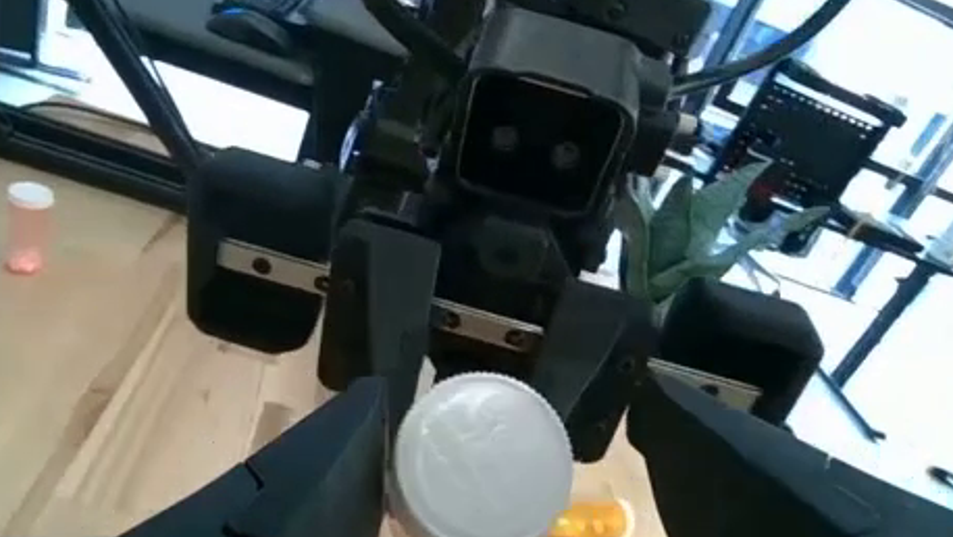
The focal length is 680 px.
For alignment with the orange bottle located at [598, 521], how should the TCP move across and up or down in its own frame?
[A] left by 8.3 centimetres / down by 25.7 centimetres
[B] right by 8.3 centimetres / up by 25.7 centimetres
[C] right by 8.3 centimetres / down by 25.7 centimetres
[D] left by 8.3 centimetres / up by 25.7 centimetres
C
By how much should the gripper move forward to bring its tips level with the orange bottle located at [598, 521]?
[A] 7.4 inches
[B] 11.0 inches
B
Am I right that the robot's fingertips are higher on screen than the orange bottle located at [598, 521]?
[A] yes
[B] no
A
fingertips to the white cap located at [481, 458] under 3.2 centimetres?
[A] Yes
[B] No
A
